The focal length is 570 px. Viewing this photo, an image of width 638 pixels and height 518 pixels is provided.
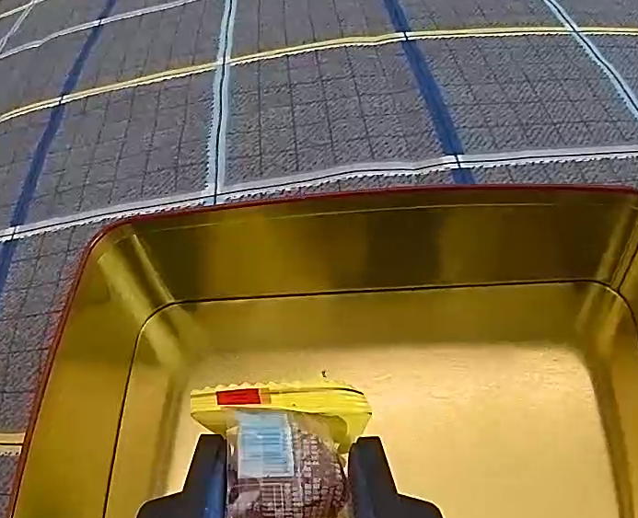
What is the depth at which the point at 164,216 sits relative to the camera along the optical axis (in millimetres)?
168

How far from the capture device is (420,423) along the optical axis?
6.50 inches

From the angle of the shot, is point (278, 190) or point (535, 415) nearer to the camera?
point (535, 415)

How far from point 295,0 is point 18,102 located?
195mm

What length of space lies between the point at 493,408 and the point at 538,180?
0.103 meters

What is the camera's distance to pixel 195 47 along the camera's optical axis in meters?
0.327

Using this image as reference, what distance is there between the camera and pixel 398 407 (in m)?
0.169

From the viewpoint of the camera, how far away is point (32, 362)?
0.646 feet

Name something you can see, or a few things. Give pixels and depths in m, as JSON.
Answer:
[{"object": "open gold tin", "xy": [385, 246], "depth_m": 0.178}, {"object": "reddish-brown cake", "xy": [285, 503], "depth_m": 0.100}]

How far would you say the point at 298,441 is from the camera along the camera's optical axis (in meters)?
0.109

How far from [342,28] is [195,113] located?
105 millimetres

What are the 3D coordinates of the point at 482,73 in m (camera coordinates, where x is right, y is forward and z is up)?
(0.084, 0.273, 0.096)

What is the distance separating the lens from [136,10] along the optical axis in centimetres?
38.5

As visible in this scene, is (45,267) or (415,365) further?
(45,267)

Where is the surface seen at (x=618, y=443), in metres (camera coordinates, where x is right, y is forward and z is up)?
(0.093, 0.150, -0.054)

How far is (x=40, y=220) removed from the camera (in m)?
0.249

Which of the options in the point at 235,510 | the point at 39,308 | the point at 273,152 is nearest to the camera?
the point at 235,510

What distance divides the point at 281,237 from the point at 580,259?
9.9 cm
